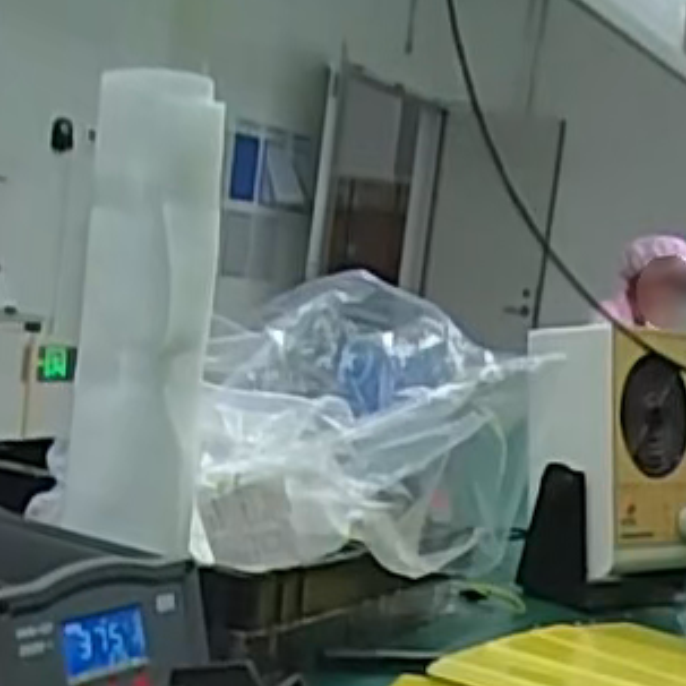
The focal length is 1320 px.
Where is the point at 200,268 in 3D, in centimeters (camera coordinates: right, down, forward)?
(-8.0, -4.2, 74.5)

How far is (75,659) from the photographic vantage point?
24.00 inches

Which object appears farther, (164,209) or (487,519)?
(487,519)

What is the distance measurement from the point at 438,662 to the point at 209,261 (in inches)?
12.19

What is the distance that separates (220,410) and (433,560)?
17.7 cm

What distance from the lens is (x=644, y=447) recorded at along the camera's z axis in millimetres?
1154

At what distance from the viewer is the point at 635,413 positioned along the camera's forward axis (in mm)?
1138

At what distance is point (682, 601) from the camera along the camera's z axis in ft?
3.940

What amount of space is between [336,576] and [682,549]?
1.363ft

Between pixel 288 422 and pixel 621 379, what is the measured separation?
363mm

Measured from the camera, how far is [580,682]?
84.4 cm

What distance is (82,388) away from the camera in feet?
2.517

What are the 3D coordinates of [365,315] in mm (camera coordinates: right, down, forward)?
(17, -20, 969)

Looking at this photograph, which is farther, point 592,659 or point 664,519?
point 664,519

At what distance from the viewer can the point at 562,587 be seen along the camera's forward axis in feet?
3.824

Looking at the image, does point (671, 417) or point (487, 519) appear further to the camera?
point (671, 417)

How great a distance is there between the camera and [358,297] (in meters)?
0.973

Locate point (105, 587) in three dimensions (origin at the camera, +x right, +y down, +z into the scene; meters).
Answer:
(-0.114, 0.117, 0.626)

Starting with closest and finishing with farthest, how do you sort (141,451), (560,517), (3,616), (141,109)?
(3,616) → (141,109) → (141,451) → (560,517)

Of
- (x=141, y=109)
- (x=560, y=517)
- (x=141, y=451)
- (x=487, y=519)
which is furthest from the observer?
(x=560, y=517)

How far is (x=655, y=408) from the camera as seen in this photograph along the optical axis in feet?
3.788

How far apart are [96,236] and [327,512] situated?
214 mm

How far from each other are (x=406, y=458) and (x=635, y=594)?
0.475m
